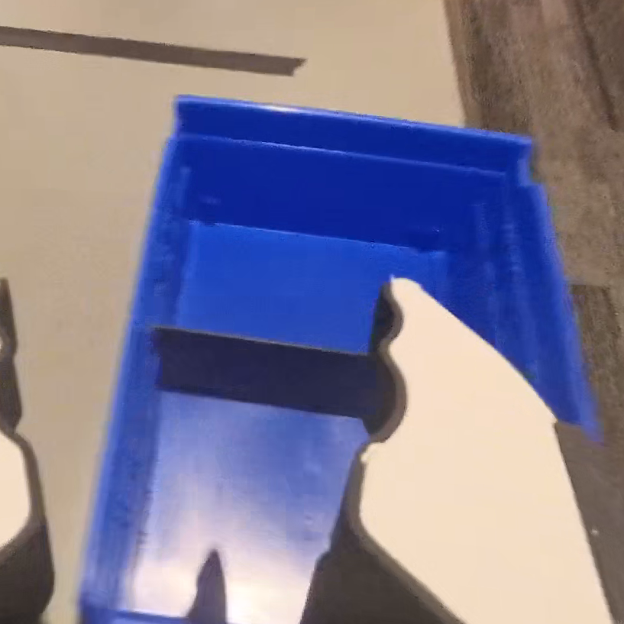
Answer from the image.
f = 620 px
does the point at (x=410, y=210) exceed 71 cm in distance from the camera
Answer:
No.
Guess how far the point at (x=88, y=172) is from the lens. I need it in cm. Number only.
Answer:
44
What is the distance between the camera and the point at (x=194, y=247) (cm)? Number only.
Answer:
43
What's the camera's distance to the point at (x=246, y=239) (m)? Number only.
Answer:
0.44
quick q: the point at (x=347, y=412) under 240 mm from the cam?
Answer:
No.
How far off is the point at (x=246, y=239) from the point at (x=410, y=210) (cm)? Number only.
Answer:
11
